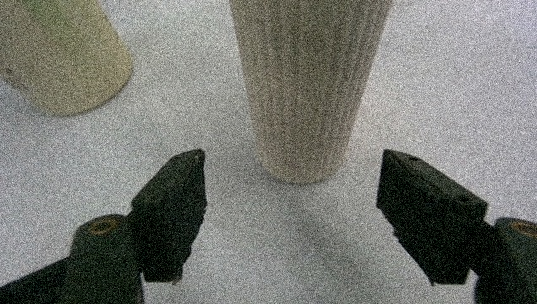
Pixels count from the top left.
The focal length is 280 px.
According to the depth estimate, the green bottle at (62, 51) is 0.164 metres from the camera.
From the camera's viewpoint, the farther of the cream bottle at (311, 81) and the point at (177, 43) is the point at (177, 43).
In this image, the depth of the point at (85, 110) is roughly 0.198 metres.
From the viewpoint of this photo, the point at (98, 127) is 0.193 metres away.
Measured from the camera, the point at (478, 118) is 0.173 metres away.
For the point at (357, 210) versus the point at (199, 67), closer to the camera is the point at (357, 210).
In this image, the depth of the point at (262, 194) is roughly 0.157 metres.
